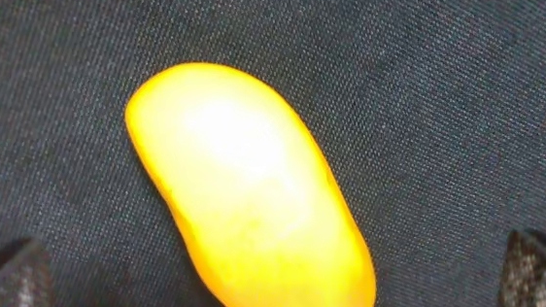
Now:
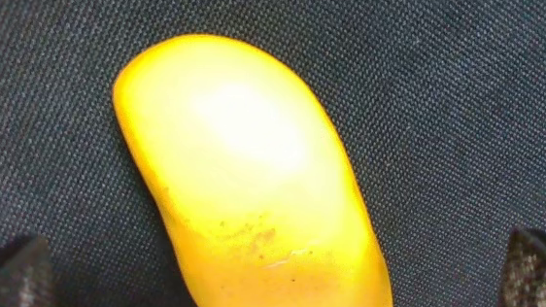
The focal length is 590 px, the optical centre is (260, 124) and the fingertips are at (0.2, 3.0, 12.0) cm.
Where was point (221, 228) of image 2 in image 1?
[216, 220]
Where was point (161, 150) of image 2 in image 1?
[164, 160]
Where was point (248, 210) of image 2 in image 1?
[236, 204]
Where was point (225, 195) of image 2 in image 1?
[217, 193]
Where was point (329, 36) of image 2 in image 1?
[306, 53]
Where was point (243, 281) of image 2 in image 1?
[238, 263]
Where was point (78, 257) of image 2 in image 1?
[110, 255]
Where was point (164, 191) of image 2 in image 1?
[169, 193]
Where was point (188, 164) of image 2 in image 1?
[186, 170]
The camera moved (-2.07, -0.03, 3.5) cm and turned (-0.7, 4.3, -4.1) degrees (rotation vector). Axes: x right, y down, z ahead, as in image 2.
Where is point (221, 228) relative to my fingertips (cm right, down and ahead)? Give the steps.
Match in image 1: (216, 220)
Lens distortion: small
Corrected for the turn = (216, 220) rotated by (0.7, -4.3, 4.1) degrees = (165, 208)
Parallax in x = 165 - 221 = -56 px
Pixels from centre = 165 - 260 = -95 px
Depth = (focal length × move right - pixels from centre × move ahead) / parallax = (590 × (-2.07) - (-95) × 3.5) / (-56) = (-1221.3 - (-332.5)) / (-56) = -888.8 / (-56) = 15.9 cm
Right of the camera = (x - centre x) × depth / focal length = (221 - 260) × 15.9 / 590 = -1.1 cm
Down from the camera = (y - centre y) × depth / focal length = (228 - 124) × 15.9 / 590 = 2.8 cm
From the fingertips = (right, down, depth) - fingertips = (-1.1, 2.8, 15.9) - (0.2, 3.0, 12.0) = (-1.3, -0.2, 3.9) cm
Would closing now pinch that exact spot? no
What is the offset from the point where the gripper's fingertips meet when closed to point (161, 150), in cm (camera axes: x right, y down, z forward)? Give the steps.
Match in image 1: (164, 160)
Lens distortion: small
Corrected for the turn = (164, 160) rotated by (0.7, -4.3, 4.1) degrees = (116, 145)
Parallax in x = 116 - 161 = -45 px
Pixels from centre = 116 - 260 = -144 px
Depth = (focal length × move right - pixels from centre × move ahead) / parallax = (590 × (-2.07) - (-144) × 3.5) / (-45) = (-1221.3 - (-504)) / (-45) = -717.3 / (-45) = 15.9 cm
Right of the camera = (x - centre x) × depth / focal length = (161 - 260) × 15.9 / 590 = -2.7 cm
Down from the camera = (y - centre y) × depth / focal length = (150 - 124) × 15.9 / 590 = 0.7 cm
From the fingertips = (right, down, depth) - fingertips = (-2.7, 0.7, 15.9) - (0.2, 3.0, 12.0) = (-2.9, -2.3, 3.9) cm
Would closing now pinch that exact spot? no
